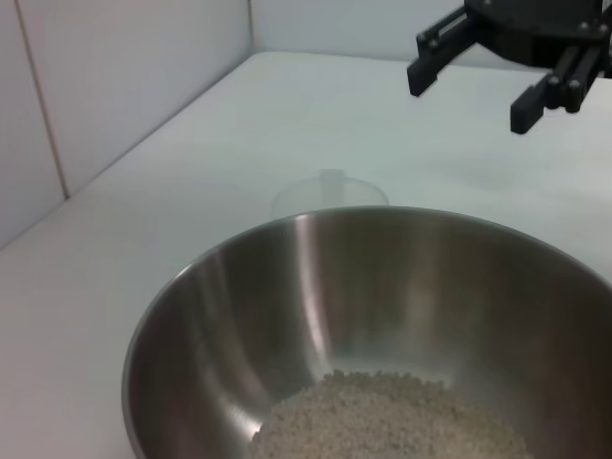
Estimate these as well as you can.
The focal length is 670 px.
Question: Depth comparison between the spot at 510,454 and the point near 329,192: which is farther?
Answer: point near 329,192

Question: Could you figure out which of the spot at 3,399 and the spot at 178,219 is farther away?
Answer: spot at 178,219

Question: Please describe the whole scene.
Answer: A metal bowl with a heap of pale granules inside stands on a plain white surface, and a faint, clear round object sits behind it. White panels with a visible seam rise on the left. Black gripper parts reach in from the top right.

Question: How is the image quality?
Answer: The picture is evenly lit but somewhat soft and grainy.

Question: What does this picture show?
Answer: A shiny metal bowl holding a pale, grainy material sits on a white surface, with part of a black gripper in view above it.

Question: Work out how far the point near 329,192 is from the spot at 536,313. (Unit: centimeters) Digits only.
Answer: 25.1

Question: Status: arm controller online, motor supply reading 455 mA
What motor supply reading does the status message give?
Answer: The motor supply reading is 455 mA.

